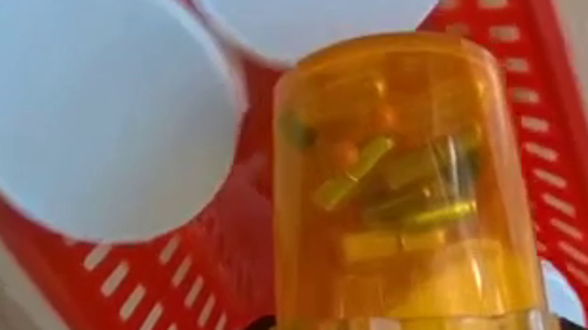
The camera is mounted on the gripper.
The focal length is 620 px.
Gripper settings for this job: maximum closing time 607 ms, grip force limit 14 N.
> Let me know the depth of the surface at 482,219.
roughly 7.7 centimeters
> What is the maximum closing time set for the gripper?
607 ms
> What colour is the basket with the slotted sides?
The basket is red.
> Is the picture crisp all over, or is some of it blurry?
Much of it looks soft and blurry, especially the background.
> Which is further off, the pill bottle seen at 410,310 or the surface at 423,0?
the surface at 423,0
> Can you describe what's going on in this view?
A translucent orange pill bottle with capsules and small round items inside is in the foreground. Behind it is a red plastic basket with slotted sides, holding white rounded objects that look like cups or lids.
